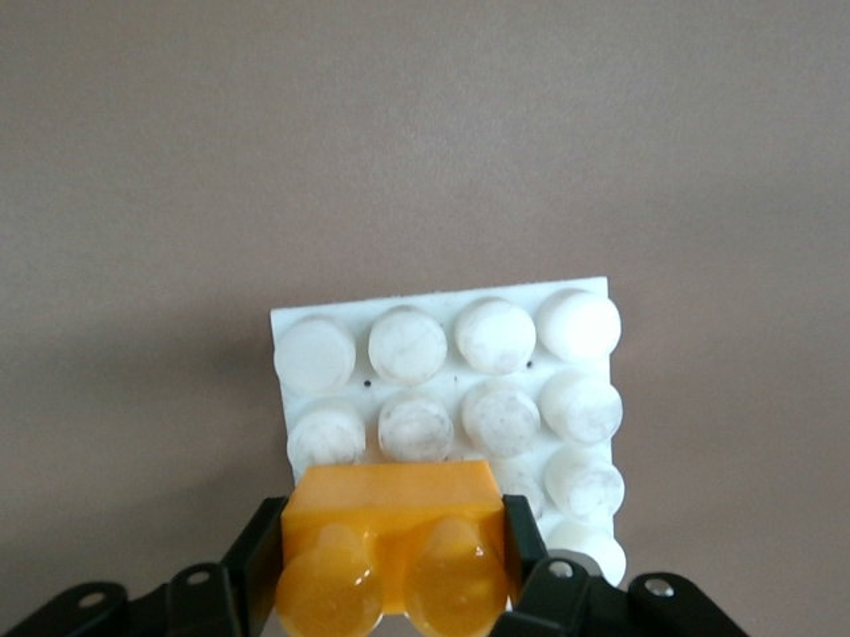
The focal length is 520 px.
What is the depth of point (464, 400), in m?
0.19
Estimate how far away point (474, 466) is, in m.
0.17
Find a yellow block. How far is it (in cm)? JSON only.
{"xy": [381, 538], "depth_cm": 13.7}
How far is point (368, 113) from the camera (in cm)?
18.2
